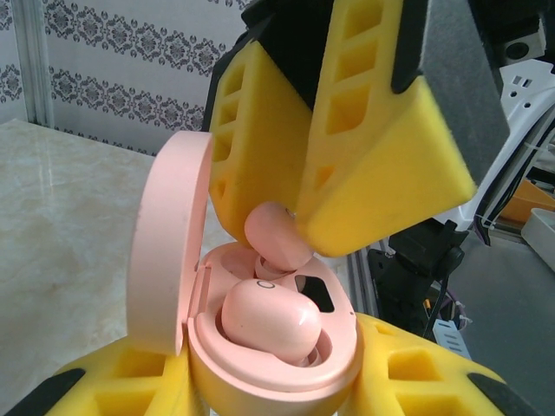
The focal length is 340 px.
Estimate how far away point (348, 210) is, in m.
0.07
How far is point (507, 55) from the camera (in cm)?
10.9
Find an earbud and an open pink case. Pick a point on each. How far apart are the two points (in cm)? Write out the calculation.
Earbud: pixel (270, 232), depth ≈ 8.8 cm
Open pink case: pixel (165, 251), depth ≈ 5.9 cm
Difference across the image ≈ 1.8 cm
Depth difference = 8.8 - 5.9 = 2.9 cm
Straight-line distance = √(difference across the image² + depth difference²) = √(1.8² + 2.9²) = 3.4 cm
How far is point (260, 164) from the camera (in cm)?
10.6
